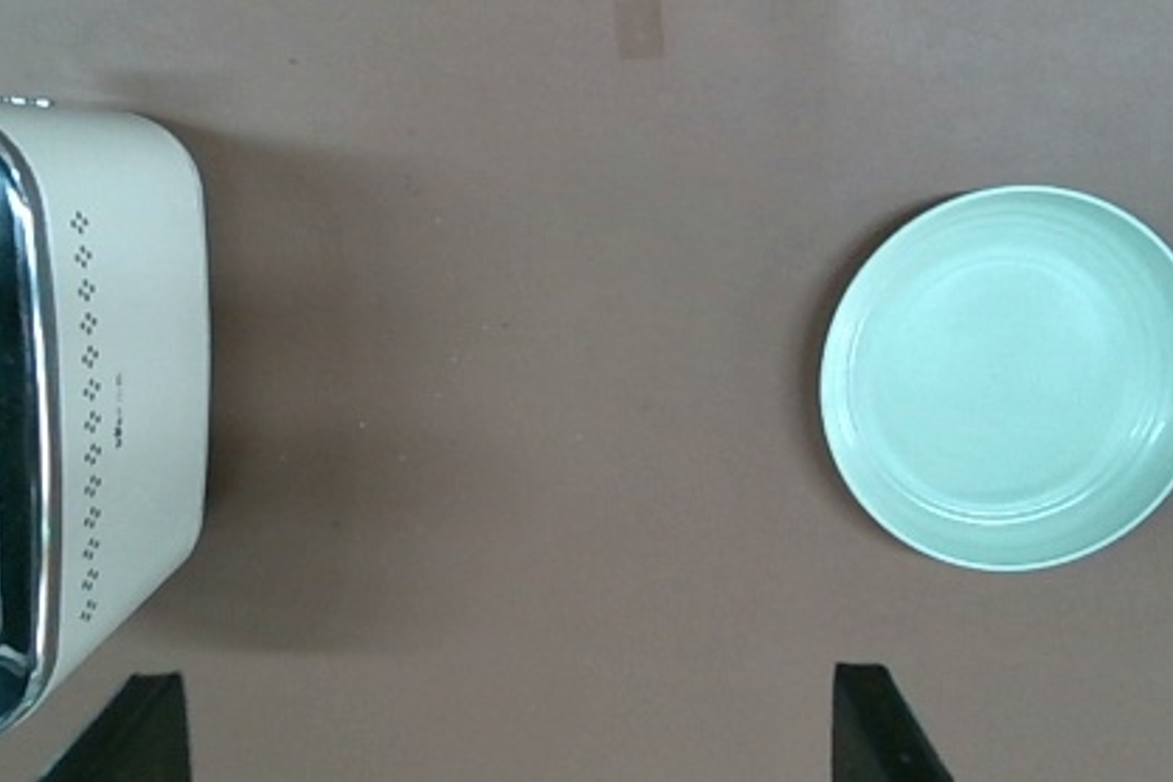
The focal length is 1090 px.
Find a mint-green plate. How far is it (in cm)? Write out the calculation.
Location: (1016, 367)
Opposite edges: (1016, 187), (1016, 569)
Apparent span = 569 - 187 = 382 px
Real span ~ 19.9 cm
Depth = focal length * real span / apparent span = 1090 * 19.9 / 382 = 56.8 cm
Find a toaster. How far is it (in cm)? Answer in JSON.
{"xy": [4, 248], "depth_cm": 38.6}
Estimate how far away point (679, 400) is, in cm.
57.7
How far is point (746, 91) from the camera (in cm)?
55.7
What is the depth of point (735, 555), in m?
0.59
